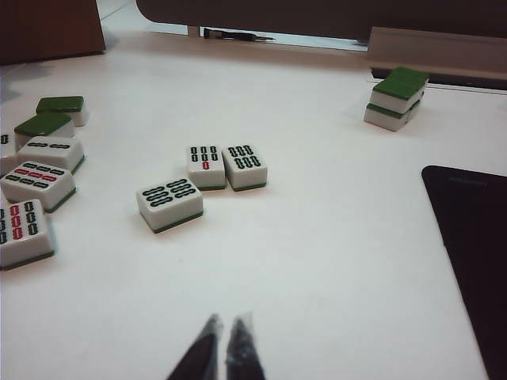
(1) Relative to the hand, does the nearby spare tiles fall on the left or right? Tell me briefly.
Solution: The nearby spare tiles? left.
(2) What forward advance puts the fingertips level with the nearby spare tiles, in centimetres? Tell me briefly.
Solution: Still 21.9 cm.
